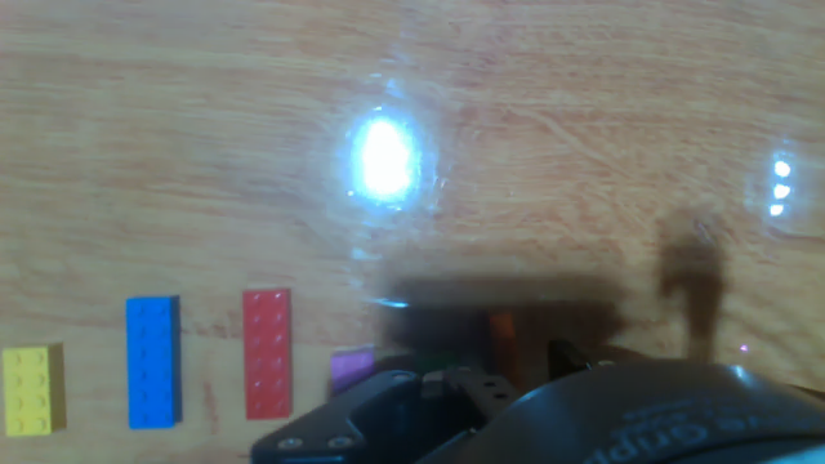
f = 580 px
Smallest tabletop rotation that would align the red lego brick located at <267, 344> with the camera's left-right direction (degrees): 90
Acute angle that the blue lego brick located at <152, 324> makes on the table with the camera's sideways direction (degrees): 89
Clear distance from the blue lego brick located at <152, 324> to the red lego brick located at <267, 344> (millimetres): 24
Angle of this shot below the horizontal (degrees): 88
